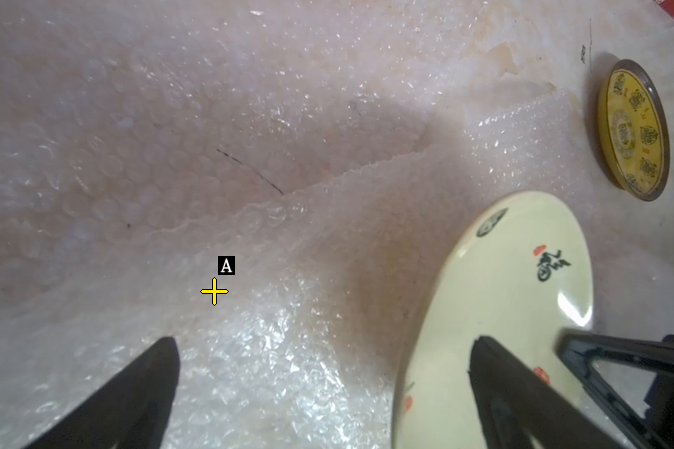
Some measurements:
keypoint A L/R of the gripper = left
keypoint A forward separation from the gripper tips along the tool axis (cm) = 4.9
